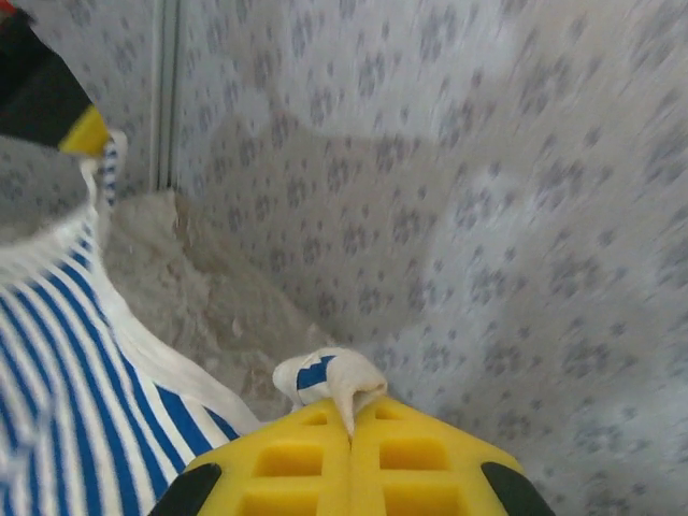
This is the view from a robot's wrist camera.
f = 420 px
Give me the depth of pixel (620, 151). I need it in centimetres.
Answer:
33.8
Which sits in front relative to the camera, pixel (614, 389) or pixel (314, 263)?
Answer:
pixel (614, 389)
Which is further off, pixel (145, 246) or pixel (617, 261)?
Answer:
pixel (145, 246)
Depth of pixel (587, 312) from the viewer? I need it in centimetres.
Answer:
39.3
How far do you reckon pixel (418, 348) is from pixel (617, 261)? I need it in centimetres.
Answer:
25.6
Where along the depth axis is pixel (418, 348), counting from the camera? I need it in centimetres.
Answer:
54.2
